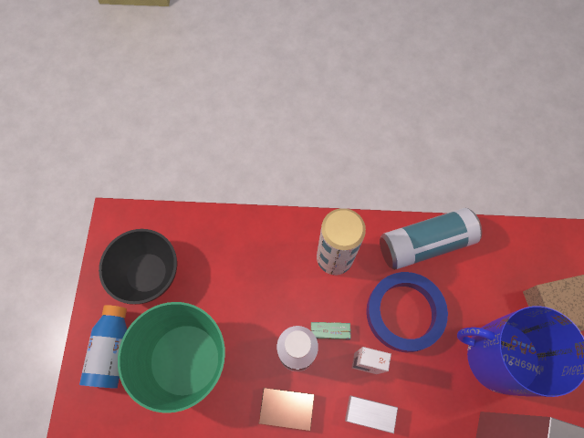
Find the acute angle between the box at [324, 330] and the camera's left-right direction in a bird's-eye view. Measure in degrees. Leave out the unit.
2
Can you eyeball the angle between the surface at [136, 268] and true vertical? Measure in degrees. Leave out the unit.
90
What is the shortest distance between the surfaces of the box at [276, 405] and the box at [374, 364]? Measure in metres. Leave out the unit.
0.06
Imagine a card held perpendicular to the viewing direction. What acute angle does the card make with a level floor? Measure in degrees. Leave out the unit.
20
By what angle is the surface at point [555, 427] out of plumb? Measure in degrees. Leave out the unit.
89
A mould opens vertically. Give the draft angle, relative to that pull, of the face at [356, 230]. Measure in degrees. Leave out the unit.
90
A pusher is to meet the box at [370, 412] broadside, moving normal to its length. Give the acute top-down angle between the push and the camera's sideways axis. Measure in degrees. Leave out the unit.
76
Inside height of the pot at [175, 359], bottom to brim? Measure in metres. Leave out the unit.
0.08
